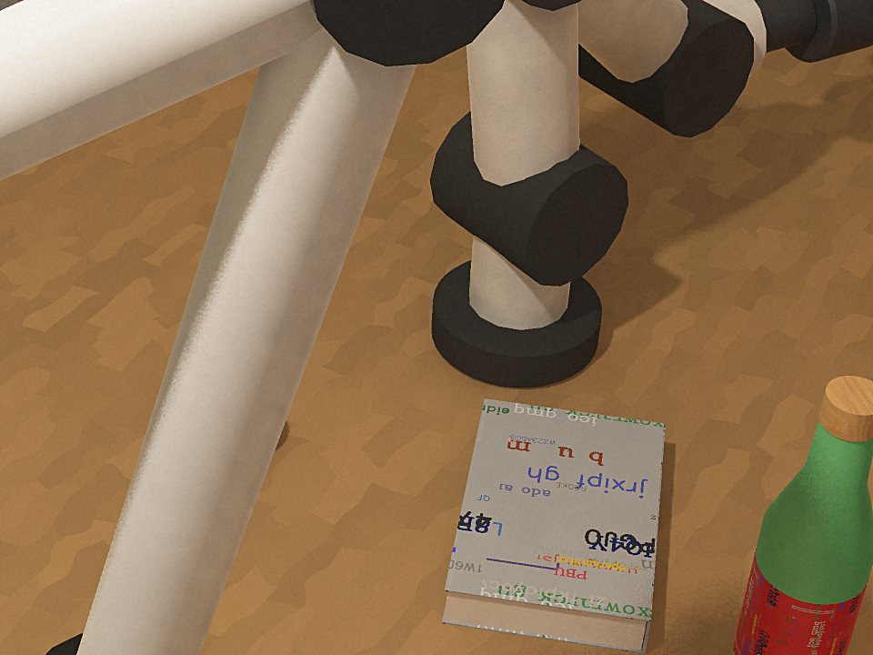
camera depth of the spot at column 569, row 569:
99cm.
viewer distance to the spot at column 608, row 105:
148cm.
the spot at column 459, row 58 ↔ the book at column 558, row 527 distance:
64cm.
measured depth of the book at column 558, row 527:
101cm.
